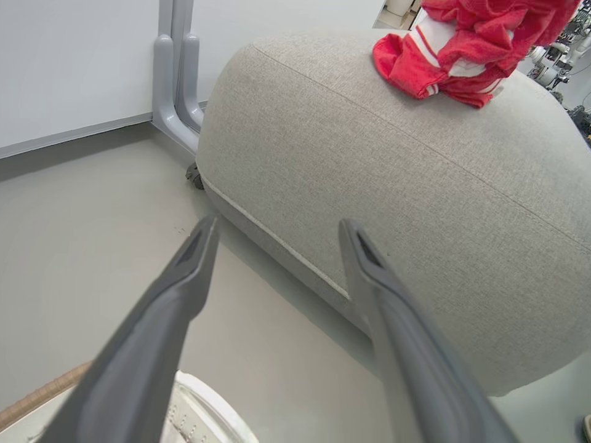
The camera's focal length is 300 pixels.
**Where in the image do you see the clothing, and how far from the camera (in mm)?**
(465, 48), 298 mm

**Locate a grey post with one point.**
(164, 75)

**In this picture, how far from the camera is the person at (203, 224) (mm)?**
Not in view.

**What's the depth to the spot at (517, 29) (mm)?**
296

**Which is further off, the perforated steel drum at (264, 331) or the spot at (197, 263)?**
Not in view.

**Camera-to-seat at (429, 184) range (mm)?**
314

